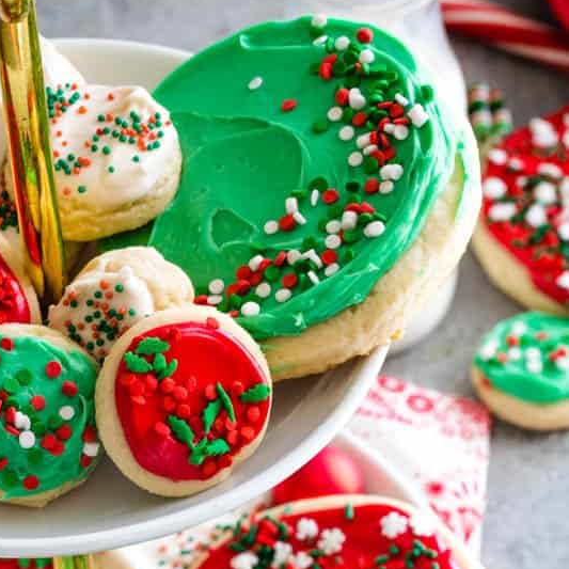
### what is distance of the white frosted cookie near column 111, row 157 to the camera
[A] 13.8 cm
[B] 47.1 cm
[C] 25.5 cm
B

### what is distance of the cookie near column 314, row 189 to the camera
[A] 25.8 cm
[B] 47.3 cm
B

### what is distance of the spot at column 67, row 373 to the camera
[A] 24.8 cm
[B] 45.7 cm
B

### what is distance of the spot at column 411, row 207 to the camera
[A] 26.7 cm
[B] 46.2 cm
B

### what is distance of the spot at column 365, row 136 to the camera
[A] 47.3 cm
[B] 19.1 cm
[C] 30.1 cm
A

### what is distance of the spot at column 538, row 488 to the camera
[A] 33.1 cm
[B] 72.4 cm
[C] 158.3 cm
B

